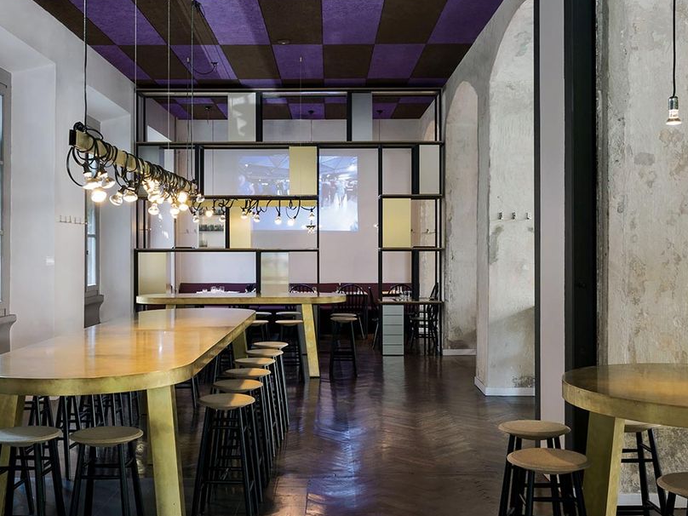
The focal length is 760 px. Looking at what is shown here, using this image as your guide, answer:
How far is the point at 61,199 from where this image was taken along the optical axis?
7004 millimetres

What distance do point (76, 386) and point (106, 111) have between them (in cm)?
651

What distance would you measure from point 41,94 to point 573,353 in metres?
5.26

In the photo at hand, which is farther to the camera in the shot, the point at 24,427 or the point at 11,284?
the point at 11,284

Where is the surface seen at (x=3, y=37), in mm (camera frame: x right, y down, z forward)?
(-2628, -1713, 6019)

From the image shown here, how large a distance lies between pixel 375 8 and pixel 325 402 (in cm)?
342

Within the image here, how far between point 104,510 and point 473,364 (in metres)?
5.54

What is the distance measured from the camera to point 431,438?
17.3ft

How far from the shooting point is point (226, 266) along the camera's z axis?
12426 mm

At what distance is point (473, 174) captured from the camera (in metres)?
9.16

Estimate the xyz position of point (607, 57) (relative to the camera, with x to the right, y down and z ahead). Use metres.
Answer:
(1.32, -1.00, 3.75)

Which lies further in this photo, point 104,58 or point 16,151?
point 104,58

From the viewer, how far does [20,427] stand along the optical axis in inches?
131

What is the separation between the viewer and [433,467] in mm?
4567

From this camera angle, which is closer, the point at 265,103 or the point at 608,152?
the point at 608,152

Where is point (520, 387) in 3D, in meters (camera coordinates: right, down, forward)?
(1.61, 1.18, 6.92)

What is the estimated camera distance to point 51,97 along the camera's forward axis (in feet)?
22.6

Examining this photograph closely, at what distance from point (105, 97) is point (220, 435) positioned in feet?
16.7

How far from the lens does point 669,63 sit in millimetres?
3693

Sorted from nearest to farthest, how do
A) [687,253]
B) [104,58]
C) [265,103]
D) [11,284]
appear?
[687,253], [11,284], [104,58], [265,103]

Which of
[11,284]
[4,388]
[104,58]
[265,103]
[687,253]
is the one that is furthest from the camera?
[265,103]

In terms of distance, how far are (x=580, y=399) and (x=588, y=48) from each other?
2082 mm

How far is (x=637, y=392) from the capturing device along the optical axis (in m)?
2.45
